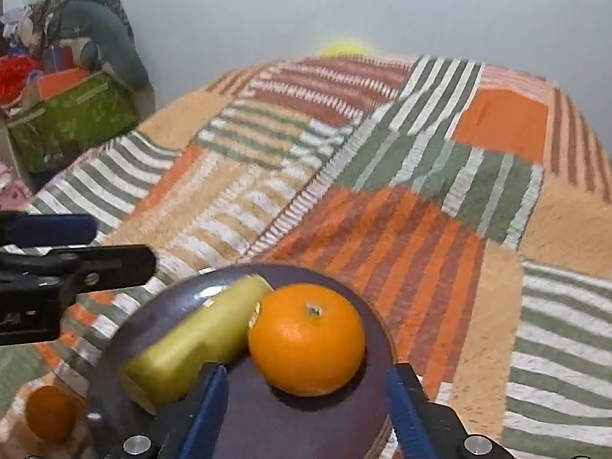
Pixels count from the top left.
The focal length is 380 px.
**Is the purple plate at pixel [286, 456] located up or down from the small orange at pixel [306, 338], as seen in the picture?**
Down.

**Is the small orange at pixel [306, 338] narrower than a width of 2.6 cm? Return a boolean.**
False

